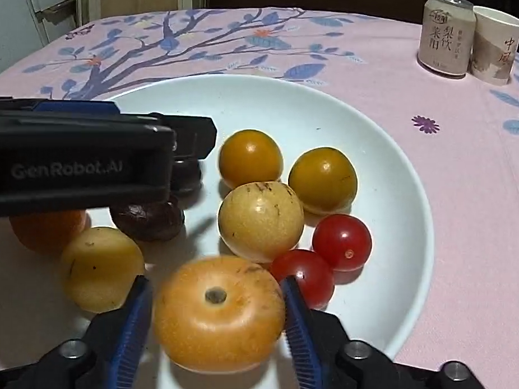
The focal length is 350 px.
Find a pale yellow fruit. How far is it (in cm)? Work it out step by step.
Location: (260, 219)
Edge pixels: (224, 243), (297, 197)
Apparent size = √((297 − 224)² + (243 − 197)²) = 86 px
Real size ≈ 4.0 cm
Depth = focal length × real size / apparent size = 350 × 4.0 / 86 = 16.3 cm
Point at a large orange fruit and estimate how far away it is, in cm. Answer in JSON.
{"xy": [218, 321], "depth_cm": 9.6}
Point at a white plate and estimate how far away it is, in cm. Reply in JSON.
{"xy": [394, 163], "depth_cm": 18.2}
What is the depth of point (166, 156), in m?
0.088
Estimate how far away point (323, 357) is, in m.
0.074
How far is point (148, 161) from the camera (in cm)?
8.7
